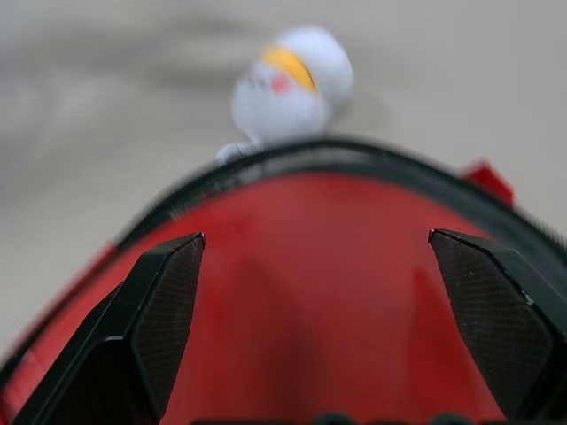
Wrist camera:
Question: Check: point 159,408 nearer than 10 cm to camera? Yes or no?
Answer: Yes.

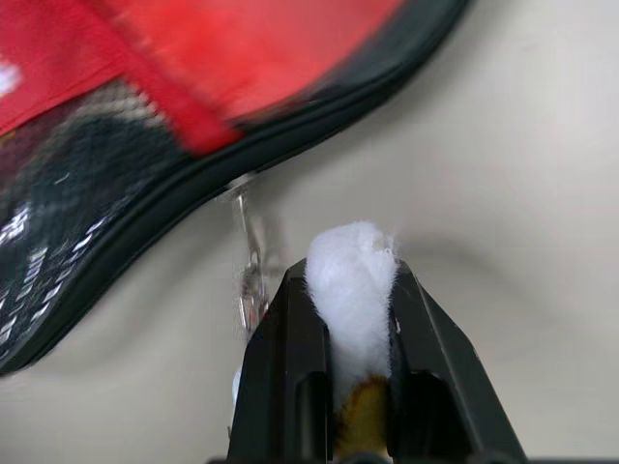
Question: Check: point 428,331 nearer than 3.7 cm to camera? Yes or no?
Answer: No.

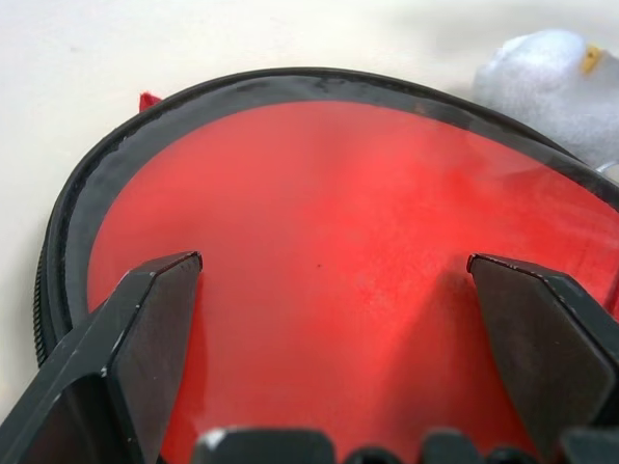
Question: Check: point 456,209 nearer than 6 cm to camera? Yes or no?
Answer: No.

